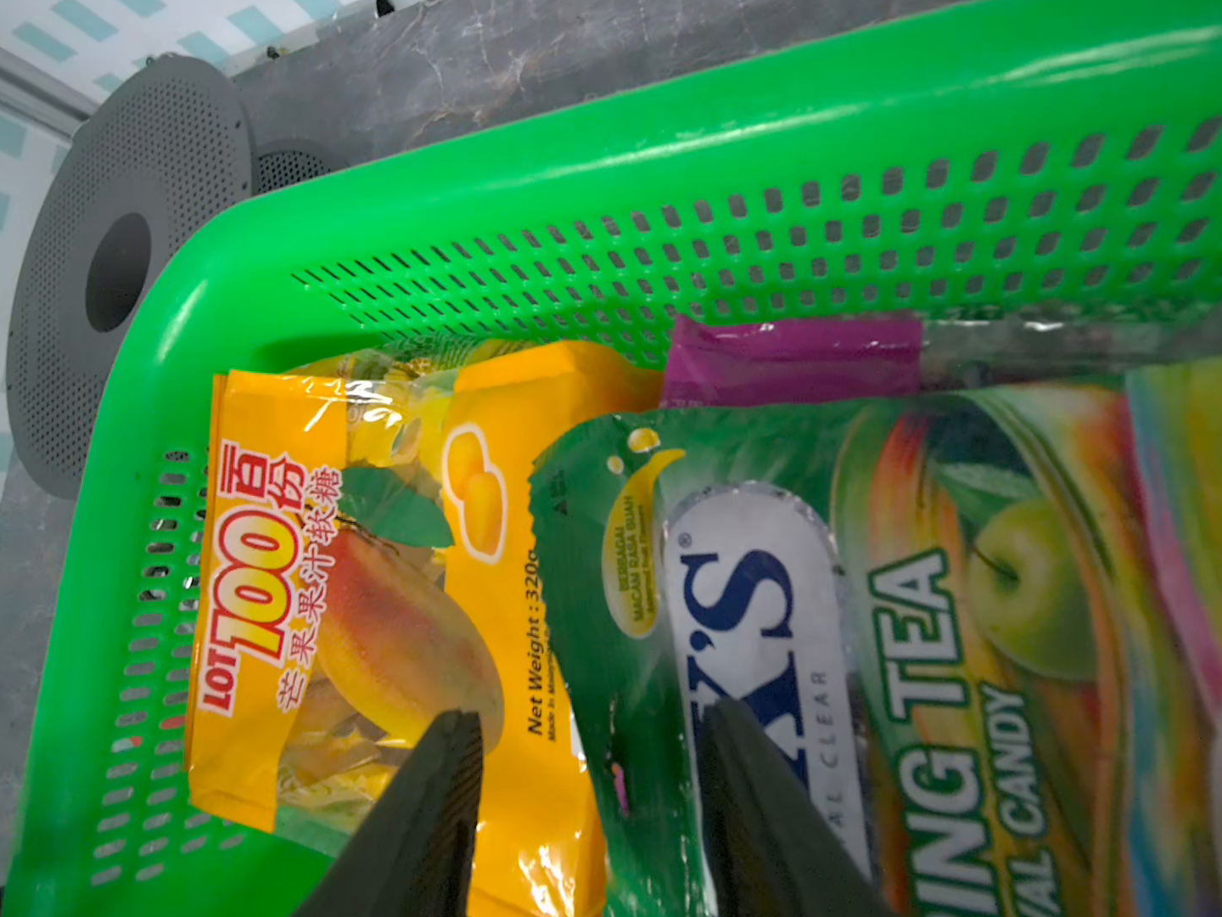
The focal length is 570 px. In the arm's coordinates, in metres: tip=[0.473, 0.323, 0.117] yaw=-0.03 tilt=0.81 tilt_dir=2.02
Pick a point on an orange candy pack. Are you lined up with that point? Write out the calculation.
Orange candy pack: at (373, 611)
Where the gripper would land, going straight down: (636, 729)
Error right in the picture: about -0.094 m
Error up in the picture: about 0.017 m
Picture right, in the arm's axes = (cos(yaw), sin(yaw)) = (cos(-0.03), sin(-0.03)) = (1.000, -0.030)
Picture up, in the arm's axes = (-sin(yaw), cos(yaw)) = (0.030, 1.000)
Move = error right * picture right + error up * picture up = -0.094 * (1.000, -0.030) + 0.017 * (0.030, 1.000) = (-0.093, 0.020) m
New position = tip + move = (0.473, 0.323) + (-0.093, 0.020) = (0.380, 0.343) m
Length of the move = sqrt((-0.093)^2 + 0.020^2) = 0.095 m
Lined up (within 0.02 m)? 0.095 >= 0.02, so no
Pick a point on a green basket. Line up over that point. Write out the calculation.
Green basket: at (1131, 134)
Where the gripper would land, going straight down: (636, 729)
Error right in the picture: about 0.090 m
Error up in the picture: about 0.095 m
Picture right, in the arm's axes = (cos(yaw), sin(yaw)) = (cos(-0.03), sin(-0.03)) = (1.000, -0.030)
Picture up, in the arm's axes = (-sin(yaw), cos(yaw)) = (0.030, 1.000)
Move = error right * picture right + error up * picture up = 0.090 * (1.000, -0.030) + 0.095 * (0.030, 1.000) = (0.093, 0.092) m
New position = tip + move = (0.473, 0.323) + (0.093, 0.092) = (0.566, 0.415) m
Length of the move = sqrt(0.093^2 + 0.092^2) = 0.131 m
Already lined up (within 0.02 m)? 0.131 >= 0.02, so no
